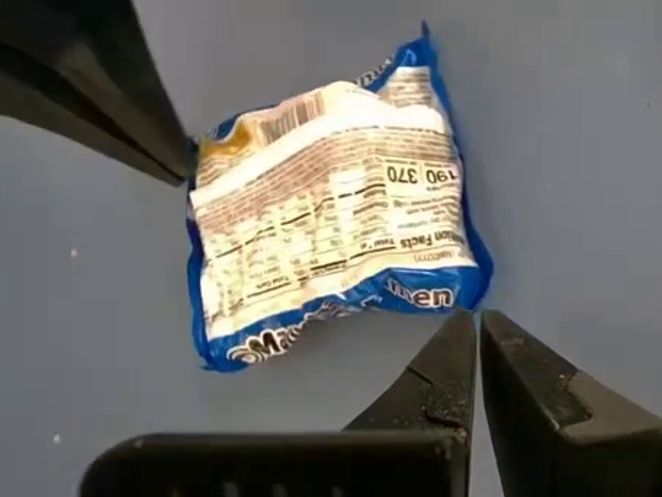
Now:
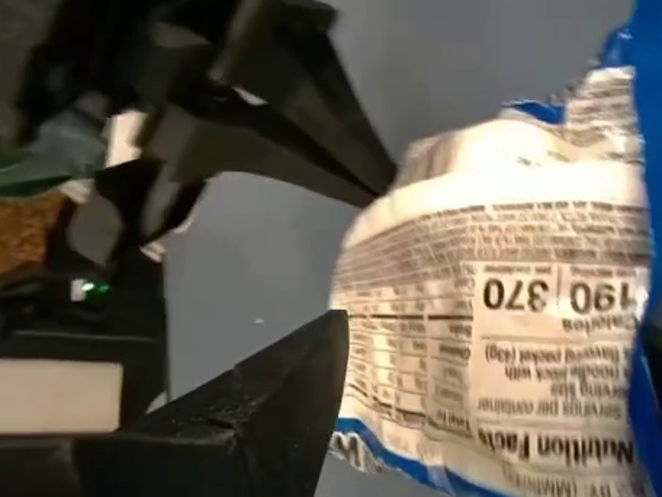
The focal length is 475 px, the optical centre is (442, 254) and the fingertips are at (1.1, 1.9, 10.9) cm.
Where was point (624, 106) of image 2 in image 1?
[425, 87]
